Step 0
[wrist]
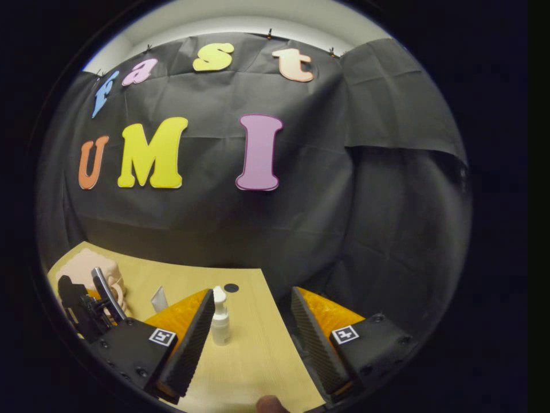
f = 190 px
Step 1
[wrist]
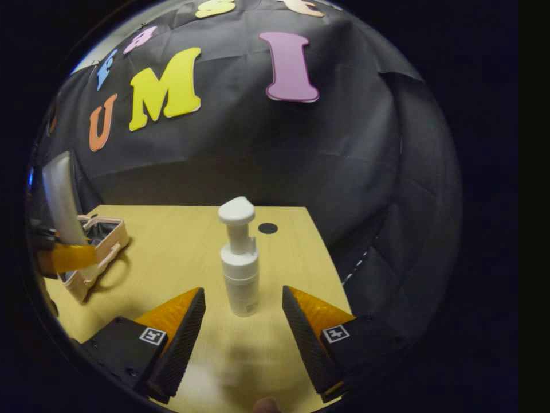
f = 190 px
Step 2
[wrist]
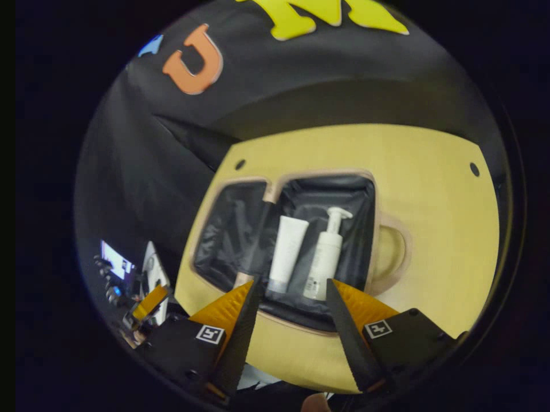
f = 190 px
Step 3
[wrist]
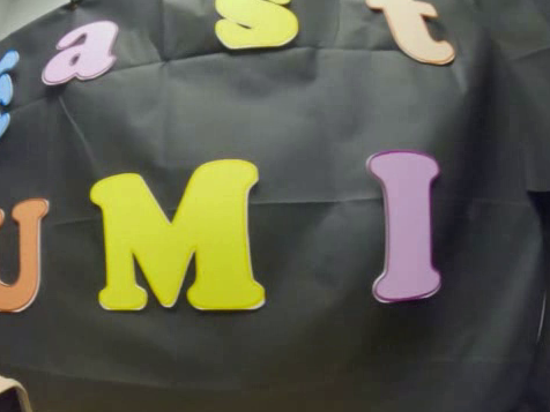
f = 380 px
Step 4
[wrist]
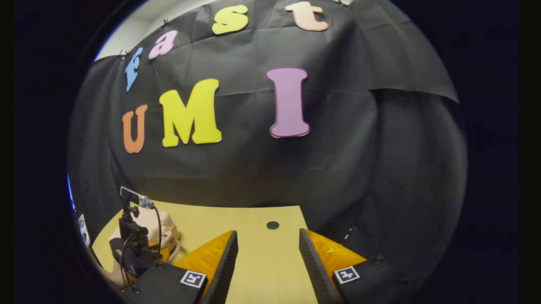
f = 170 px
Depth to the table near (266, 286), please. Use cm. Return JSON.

{"result_cm": 34.8}

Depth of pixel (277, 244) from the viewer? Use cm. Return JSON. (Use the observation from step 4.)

{"result_cm": 54.7}

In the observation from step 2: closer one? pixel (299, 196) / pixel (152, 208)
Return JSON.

{"result": "pixel (299, 196)"}

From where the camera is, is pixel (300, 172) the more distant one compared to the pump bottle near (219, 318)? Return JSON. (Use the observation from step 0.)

{"result": true}

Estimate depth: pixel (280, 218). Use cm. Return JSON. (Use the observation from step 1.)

{"result_cm": 60.7}

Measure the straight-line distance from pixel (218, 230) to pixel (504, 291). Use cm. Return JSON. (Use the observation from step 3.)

{"result_cm": 61.5}

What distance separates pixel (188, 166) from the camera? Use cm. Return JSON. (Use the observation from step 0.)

{"result_cm": 64.6}

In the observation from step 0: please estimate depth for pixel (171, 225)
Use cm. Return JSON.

{"result_cm": 66.7}

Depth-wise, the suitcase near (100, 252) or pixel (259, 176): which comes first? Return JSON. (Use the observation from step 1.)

{"result": "suitcase near (100, 252)"}

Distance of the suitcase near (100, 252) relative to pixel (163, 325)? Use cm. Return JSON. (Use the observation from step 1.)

{"result_cm": 41.4}

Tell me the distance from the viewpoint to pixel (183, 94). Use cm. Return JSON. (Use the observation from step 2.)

{"result_cm": 41.3}

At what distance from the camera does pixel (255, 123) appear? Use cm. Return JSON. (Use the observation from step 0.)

{"result_cm": 66.0}

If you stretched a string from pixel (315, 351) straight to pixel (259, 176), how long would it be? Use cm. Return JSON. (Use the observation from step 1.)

{"result_cm": 62.3}

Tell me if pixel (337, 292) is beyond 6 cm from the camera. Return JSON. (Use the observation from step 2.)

{"result": true}

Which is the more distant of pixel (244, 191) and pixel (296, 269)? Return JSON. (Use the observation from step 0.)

{"result": "pixel (296, 269)"}

